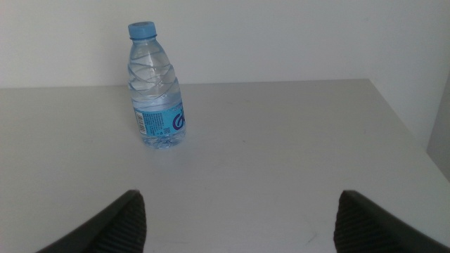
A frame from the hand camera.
If the image were mirrored left to right before planning, on which side, left or right, would the blue cap at 141,30 appear? Answer: right
Looking through the wrist camera, on which side of the gripper would you find the bottle at 153,86: left or right? Answer: left
